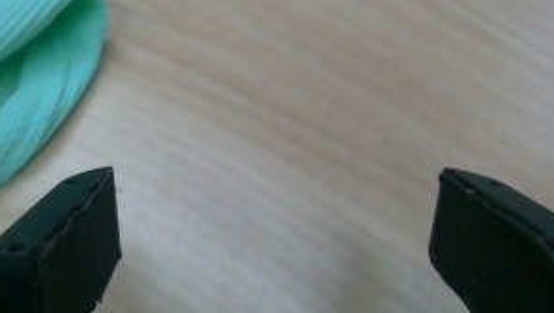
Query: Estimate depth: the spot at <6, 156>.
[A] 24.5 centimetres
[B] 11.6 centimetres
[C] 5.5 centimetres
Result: [B]
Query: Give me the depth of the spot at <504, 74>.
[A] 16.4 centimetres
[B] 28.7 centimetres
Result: [A]
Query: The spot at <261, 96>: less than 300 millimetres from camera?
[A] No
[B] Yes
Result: [B]
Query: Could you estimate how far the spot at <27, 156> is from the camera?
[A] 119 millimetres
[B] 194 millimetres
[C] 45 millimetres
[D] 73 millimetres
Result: [A]
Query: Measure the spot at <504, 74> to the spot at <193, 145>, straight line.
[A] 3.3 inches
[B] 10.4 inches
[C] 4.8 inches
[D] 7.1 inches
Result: [C]
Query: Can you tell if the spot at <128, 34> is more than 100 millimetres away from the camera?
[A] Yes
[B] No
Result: [A]
